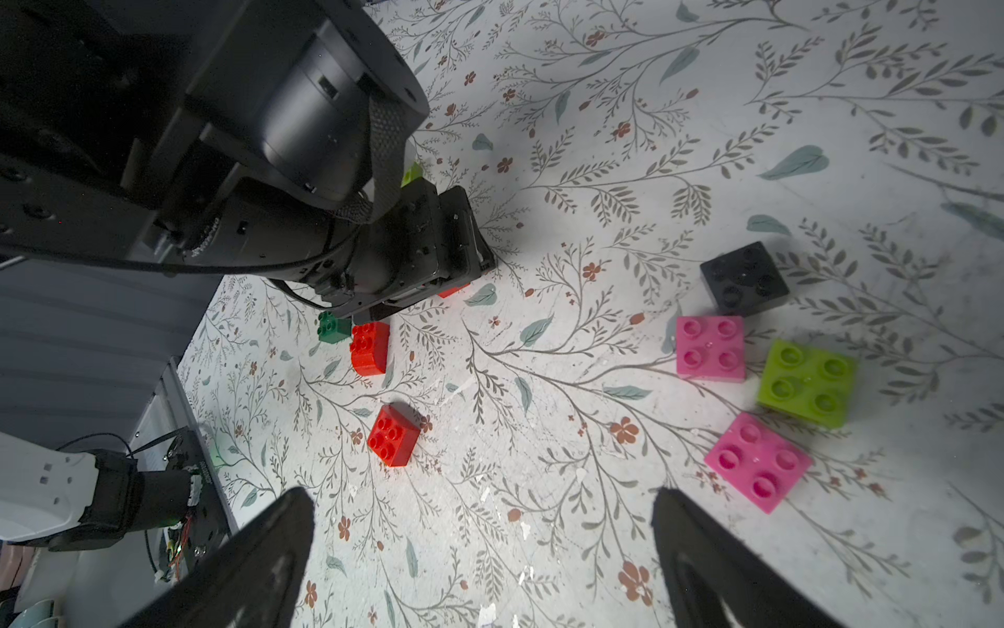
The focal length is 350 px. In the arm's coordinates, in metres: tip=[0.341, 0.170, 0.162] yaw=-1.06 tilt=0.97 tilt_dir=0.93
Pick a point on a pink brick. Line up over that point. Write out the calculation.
Pink brick: at (754, 459)
Going straight down, the gripper lands at: (613, 484)
Gap right in the picture ≈ 0.073 m
Gap up in the picture ≈ 0.013 m
Picture right, in the arm's axes = (cos(yaw), sin(yaw)) = (cos(-1.06), sin(-1.06)) = (0.489, -0.872)
Picture up, in the arm's axes = (-sin(yaw), cos(yaw)) = (0.872, 0.489)
Move = gap right · picture right + gap up · picture up = 0.073 · (0.489, -0.872) + 0.013 · (0.872, 0.489) = (0.047, -0.057) m
New position = tip + move = (0.341, 0.170) + (0.047, -0.057) = (0.388, 0.113) m
Length of the move = √(0.047² + (-0.057)²) = 0.074 m
Lined up before moving (within 0.02 m)? 0.074 ≥ 0.02, so no
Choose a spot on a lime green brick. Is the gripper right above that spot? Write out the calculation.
Lime green brick: at (807, 384)
Going straight down, the gripper lands at: (613, 484)
Gap right in the picture ≈ 0.101 m
Gap up in the picture ≈ 0.045 m
Picture right, in the arm's axes = (cos(yaw), sin(yaw)) = (cos(-1.06), sin(-1.06)) = (0.489, -0.872)
Picture up, in the arm's axes = (-sin(yaw), cos(yaw)) = (0.872, 0.489)
Move = gap right · picture right + gap up · picture up = 0.101 · (0.489, -0.872) + 0.045 · (0.872, 0.489) = (0.089, -0.066) m
New position = tip + move = (0.341, 0.170) + (0.089, -0.066) = (0.430, 0.104) m
Length of the move = √(0.089² + (-0.066)²) = 0.111 m
Lined up (within 0.02 m)? 0.111 ≥ 0.02, so no
